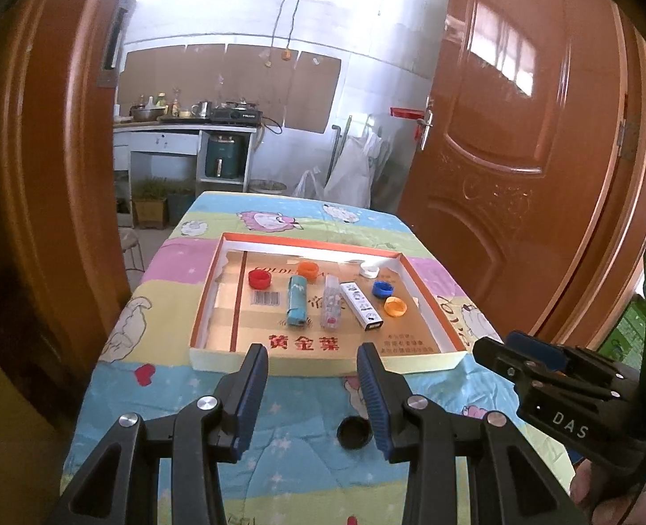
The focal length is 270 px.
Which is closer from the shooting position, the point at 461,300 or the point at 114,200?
the point at 114,200

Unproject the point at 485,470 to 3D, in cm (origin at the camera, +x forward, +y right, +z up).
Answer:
(4.8, 4.6, -5.6)

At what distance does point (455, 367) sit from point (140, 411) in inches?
13.43

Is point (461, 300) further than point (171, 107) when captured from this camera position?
No

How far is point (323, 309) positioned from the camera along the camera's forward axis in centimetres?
32.1

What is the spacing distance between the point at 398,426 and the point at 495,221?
78.1 centimetres

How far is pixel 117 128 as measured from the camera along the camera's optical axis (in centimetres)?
122.2

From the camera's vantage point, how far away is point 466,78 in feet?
2.361

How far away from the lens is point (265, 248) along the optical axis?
416mm

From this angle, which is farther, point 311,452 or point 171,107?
point 171,107

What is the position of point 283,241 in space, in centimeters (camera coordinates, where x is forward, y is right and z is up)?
(41.5, -6.1, 3.3)

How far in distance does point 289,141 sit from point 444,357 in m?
2.028

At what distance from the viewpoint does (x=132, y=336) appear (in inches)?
8.85

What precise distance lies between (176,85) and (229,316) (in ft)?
7.197

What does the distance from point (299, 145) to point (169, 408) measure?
6.877ft

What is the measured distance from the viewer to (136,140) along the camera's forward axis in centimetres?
131.1

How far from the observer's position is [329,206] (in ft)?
2.275

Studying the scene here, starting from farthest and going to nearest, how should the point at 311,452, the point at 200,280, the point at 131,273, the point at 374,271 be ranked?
the point at 131,273 > the point at 374,271 > the point at 200,280 > the point at 311,452

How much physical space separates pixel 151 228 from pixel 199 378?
1.843 meters

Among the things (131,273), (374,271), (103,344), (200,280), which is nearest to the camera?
(103,344)

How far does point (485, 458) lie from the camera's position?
0.051 m

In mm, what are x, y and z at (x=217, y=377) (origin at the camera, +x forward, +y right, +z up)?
(221, -97, -105)

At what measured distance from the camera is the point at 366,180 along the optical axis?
4.984ft
